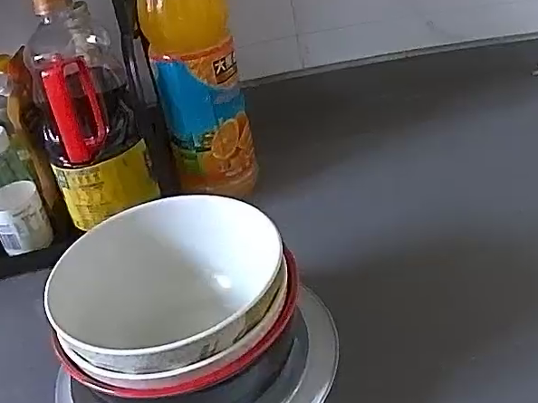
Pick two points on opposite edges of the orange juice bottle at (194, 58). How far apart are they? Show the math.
Real span ≈ 7.6 cm
Edge pixels: (152, 67), (234, 51)
Apparent span = √((234 - 152)² + (67 - 51)²) = 84 px
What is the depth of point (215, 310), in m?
0.49
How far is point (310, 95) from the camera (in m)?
0.78
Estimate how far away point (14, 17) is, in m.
0.67
